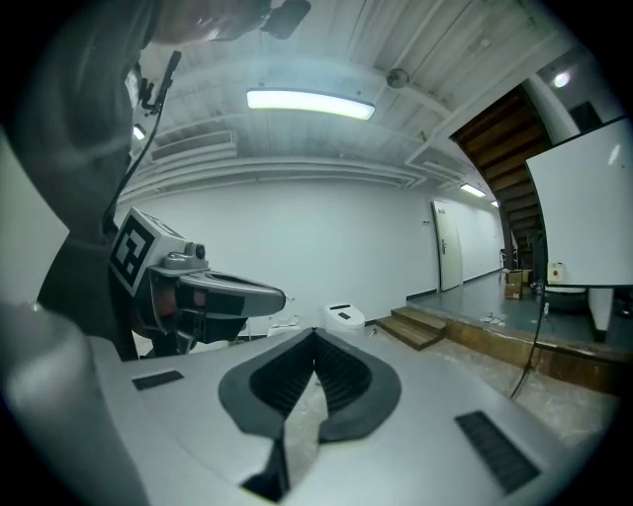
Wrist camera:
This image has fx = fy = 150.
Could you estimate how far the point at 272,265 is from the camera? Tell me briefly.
Measured from the camera, the point at 272,265 is 2.092 m away.

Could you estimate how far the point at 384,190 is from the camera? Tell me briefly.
Measured from the camera, the point at 384,190 is 2.527 m away.

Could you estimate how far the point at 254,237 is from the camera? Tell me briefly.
Measured from the camera, the point at 254,237 is 2.075 m away.

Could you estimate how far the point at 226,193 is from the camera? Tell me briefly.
Measured from the camera, the point at 226,193 is 2.049 m away.

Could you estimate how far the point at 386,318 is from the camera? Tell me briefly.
Measured from the camera, the point at 386,318 is 2.252 m away.

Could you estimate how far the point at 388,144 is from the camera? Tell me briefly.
Measured from the camera, the point at 388,144 is 1.851 m away.

